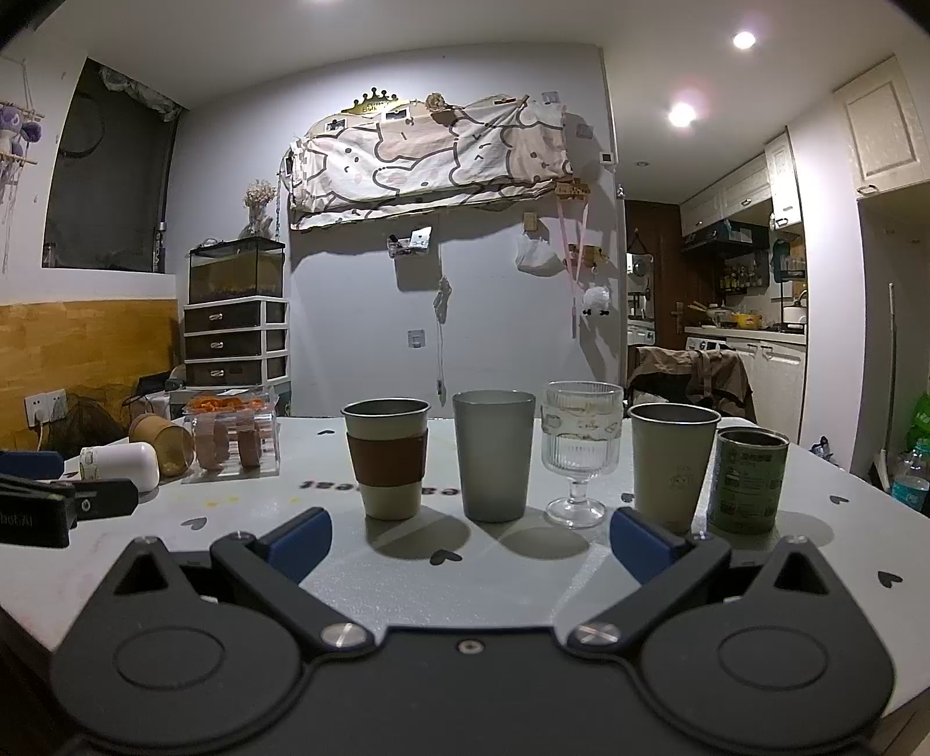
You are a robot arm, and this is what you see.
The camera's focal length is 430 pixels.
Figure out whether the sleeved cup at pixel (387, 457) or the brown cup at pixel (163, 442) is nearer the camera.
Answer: Pretty sure it's the sleeved cup.
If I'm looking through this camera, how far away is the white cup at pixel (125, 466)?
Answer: Its depth is about 37.2 cm.
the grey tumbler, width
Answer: roughly 6.4 cm
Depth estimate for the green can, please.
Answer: The depth is 31.3 cm.
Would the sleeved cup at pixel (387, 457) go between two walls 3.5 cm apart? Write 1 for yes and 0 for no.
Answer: 0
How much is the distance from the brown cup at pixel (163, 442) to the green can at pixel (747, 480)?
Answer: approx 64.7 cm
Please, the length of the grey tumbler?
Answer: About 12.3 cm.
